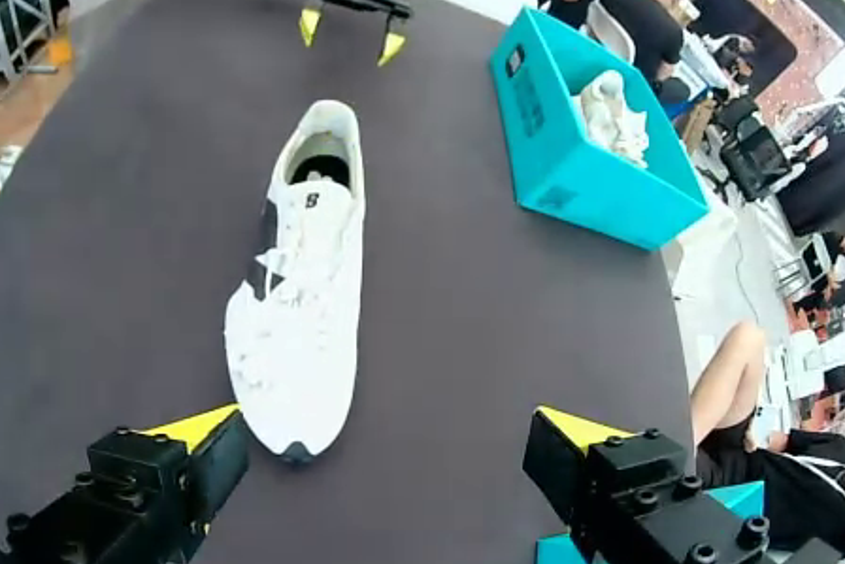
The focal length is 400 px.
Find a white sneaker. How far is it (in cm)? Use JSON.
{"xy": [293, 314], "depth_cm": 27.8}
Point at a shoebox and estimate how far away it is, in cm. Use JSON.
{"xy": [574, 182], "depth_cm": 45.0}
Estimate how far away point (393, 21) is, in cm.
42.5
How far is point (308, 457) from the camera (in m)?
0.257
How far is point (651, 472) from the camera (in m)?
0.063
